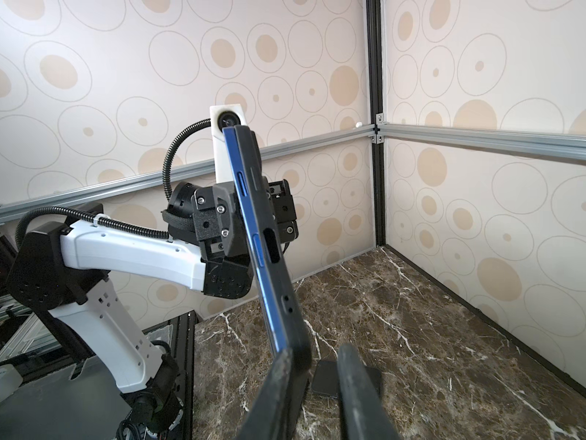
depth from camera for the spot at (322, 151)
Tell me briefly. 31.6 in from the camera.
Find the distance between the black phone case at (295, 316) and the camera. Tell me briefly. Roughly 4.1 in from the viewpoint.
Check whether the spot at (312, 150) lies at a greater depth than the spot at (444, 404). Yep
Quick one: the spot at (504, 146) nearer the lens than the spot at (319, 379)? Yep
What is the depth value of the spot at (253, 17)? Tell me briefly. 24.7 in from the camera.
